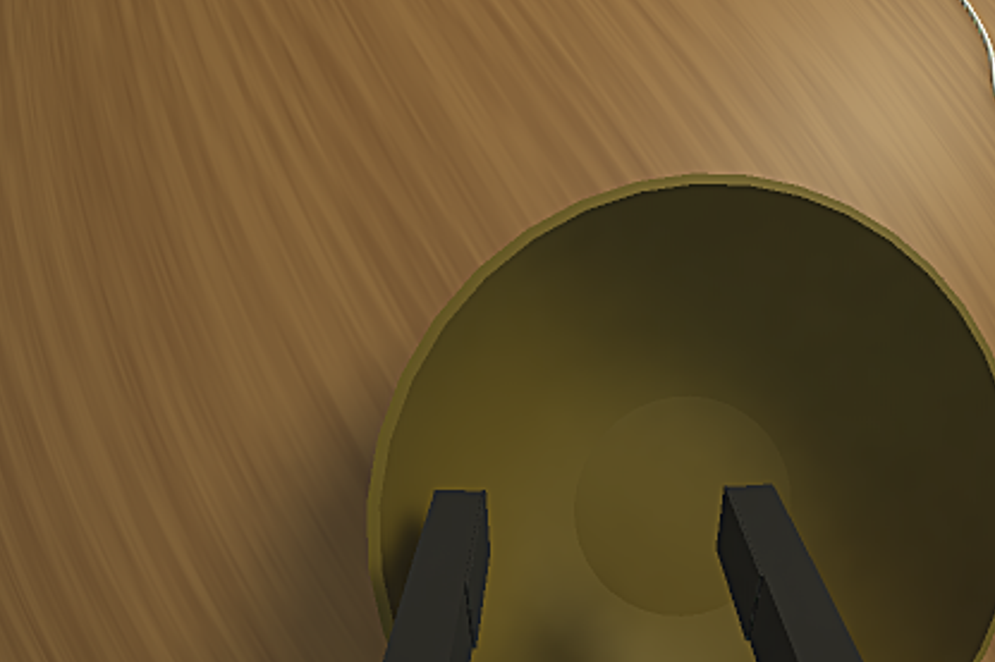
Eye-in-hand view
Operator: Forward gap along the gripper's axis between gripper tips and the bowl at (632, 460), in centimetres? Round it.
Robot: It's 5cm.
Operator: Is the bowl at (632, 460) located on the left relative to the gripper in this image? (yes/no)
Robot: no
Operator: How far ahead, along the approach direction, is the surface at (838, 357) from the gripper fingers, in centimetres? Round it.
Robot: Still 6cm.
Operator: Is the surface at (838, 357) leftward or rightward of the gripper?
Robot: Right!
